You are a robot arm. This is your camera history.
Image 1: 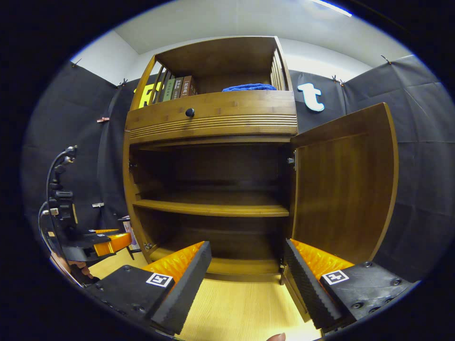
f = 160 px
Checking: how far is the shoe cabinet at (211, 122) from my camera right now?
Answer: About 37.0 cm
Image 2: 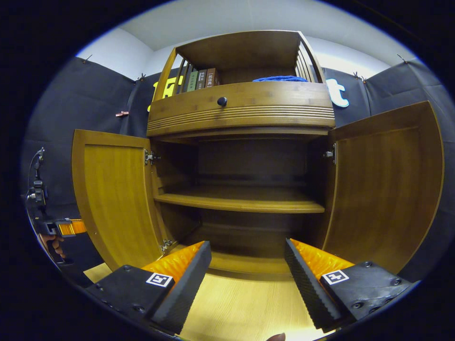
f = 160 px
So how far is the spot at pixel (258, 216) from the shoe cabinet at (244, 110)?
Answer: About 56.9 cm
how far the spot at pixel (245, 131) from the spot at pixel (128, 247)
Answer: About 48.7 cm
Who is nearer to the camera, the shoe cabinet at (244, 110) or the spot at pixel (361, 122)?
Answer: The spot at pixel (361, 122)
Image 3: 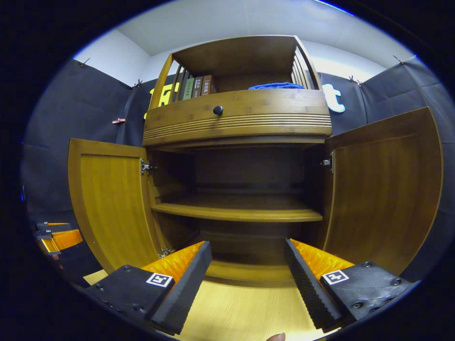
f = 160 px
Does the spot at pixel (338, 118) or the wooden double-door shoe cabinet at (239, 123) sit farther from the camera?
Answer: The spot at pixel (338, 118)
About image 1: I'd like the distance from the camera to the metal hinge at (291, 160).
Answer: About 34.1 cm
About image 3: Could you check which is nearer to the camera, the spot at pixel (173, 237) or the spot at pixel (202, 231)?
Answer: The spot at pixel (173, 237)
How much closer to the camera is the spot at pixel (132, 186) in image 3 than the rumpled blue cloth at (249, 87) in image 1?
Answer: 6.6 cm
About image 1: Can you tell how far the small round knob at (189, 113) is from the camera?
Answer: About 36.2 cm
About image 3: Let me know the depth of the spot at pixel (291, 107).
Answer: About 31.2 cm
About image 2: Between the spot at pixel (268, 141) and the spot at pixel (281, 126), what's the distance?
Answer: About 36.4 cm
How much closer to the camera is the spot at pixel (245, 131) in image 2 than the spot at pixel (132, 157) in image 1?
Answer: 10.5 cm
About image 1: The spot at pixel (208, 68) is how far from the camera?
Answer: About 65.6 cm
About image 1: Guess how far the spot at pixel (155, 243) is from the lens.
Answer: About 53.2 cm
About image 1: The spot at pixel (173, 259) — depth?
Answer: About 10.2 cm
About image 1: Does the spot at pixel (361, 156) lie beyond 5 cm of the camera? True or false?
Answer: True
